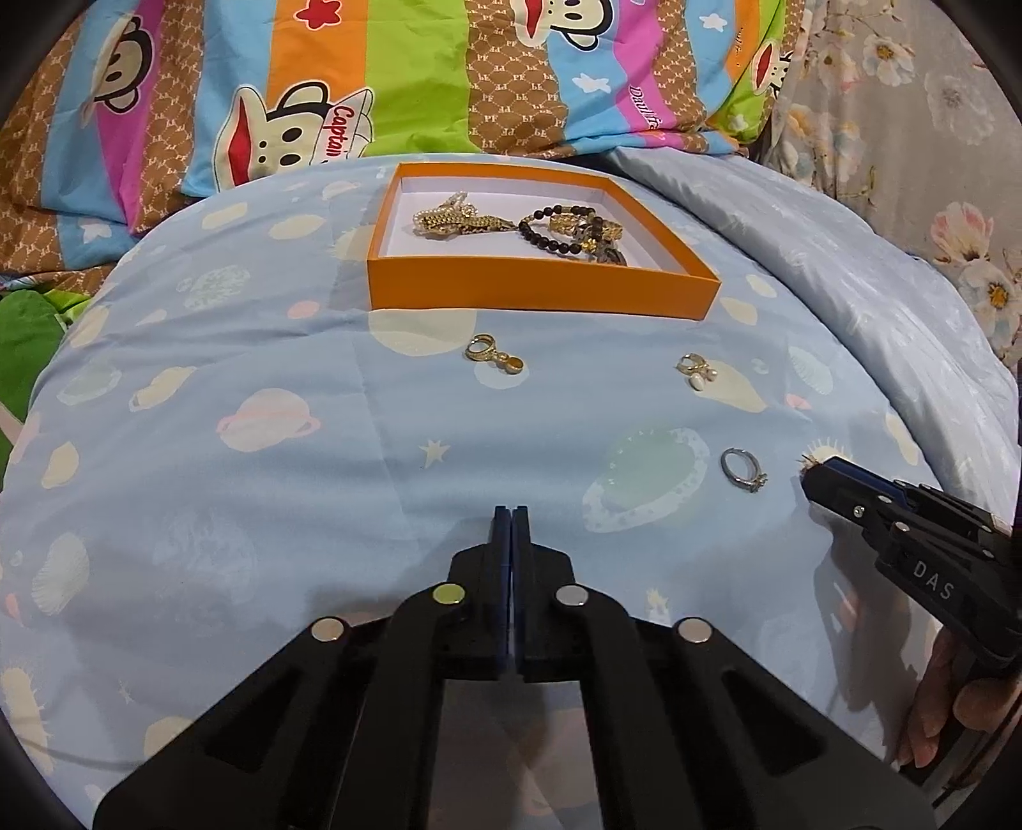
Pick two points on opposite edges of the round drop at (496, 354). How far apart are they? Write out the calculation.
True size ≈ 2.9 cm
Opposite edges: (469, 343), (524, 365)
Size in pixels = √((524 − 469)² + (365 − 343)²) = 59 px
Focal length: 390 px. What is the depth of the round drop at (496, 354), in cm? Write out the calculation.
Depth = focal length × true size / size in pixels = 390 × 2.9 / 59 = 19.2 cm
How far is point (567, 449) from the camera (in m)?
0.154
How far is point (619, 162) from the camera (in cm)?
47.7
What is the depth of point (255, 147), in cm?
31.8
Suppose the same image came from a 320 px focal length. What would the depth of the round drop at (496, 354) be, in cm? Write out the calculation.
Depth = focal length × true size / size in pixels = 320 × 2.9 / 59 = 15.7 cm
